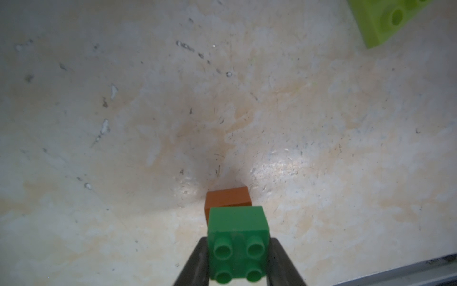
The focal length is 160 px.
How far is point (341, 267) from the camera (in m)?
0.153
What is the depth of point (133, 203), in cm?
11.4
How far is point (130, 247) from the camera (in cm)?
12.5
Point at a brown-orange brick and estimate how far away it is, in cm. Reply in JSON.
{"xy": [227, 199], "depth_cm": 10.7}
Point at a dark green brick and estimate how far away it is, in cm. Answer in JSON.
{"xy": [237, 237], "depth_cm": 7.9}
